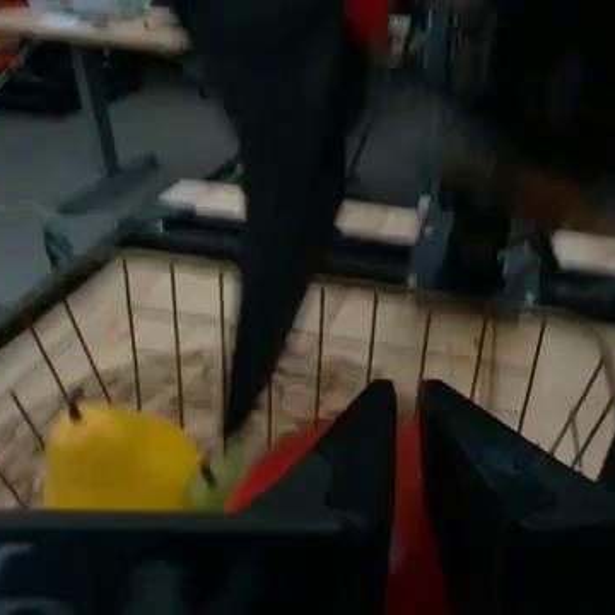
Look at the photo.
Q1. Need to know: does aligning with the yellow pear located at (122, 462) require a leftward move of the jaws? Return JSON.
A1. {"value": true}

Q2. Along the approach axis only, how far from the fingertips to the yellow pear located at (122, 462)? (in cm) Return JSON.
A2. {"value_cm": 12.2}

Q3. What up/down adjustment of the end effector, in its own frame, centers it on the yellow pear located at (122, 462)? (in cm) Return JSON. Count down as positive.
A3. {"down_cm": 9.9}

